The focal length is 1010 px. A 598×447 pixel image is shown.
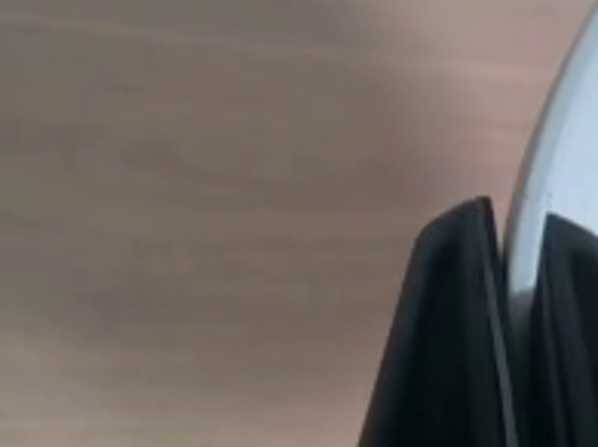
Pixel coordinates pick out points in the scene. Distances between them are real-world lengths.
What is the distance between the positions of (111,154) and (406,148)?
0.233 feet

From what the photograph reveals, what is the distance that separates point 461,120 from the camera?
0.259 metres

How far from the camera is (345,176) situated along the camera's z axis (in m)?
0.243

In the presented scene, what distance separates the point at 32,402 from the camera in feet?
0.668

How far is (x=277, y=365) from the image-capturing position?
22.0 cm

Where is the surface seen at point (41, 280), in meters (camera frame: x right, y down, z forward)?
(-0.052, 0.012, 0.213)

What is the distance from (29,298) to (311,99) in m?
0.082

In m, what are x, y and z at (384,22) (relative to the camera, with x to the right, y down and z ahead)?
(0.023, -0.052, 0.263)

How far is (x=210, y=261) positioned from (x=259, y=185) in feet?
0.074

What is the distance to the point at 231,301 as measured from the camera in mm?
223

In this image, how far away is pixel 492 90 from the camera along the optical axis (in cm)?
26.5

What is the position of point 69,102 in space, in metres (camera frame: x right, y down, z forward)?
(-0.049, -0.026, 0.230)

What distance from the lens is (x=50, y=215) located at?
219mm

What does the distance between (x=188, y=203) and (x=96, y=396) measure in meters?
0.048

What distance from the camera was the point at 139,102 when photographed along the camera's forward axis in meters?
0.235

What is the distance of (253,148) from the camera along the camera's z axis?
23.8 cm
